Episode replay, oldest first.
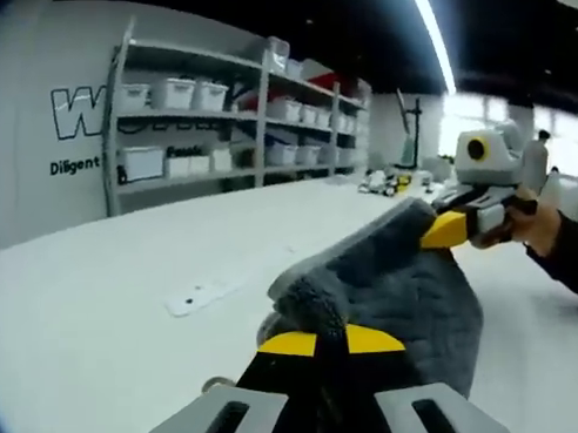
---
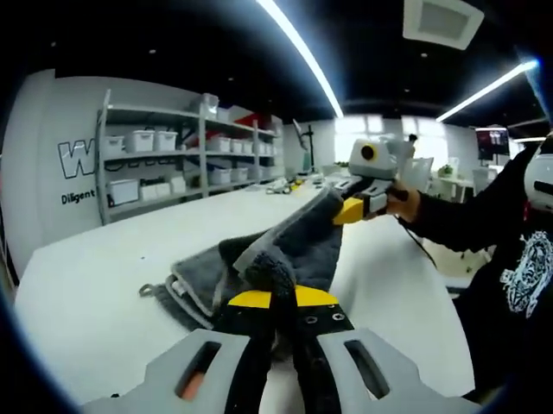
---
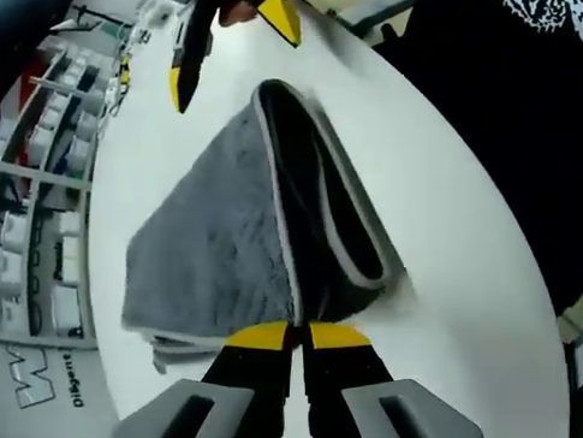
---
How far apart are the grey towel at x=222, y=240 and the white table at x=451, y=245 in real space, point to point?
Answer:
0.159 m
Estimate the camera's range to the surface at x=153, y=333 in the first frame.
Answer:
0.239 m
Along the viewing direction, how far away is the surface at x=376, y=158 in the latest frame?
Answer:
0.154 m
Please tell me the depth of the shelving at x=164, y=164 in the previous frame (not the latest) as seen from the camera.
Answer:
2.444 m
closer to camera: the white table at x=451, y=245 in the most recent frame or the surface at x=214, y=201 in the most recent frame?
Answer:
the white table at x=451, y=245 in the most recent frame
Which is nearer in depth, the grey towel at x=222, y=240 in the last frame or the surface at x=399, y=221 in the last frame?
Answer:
the surface at x=399, y=221 in the last frame
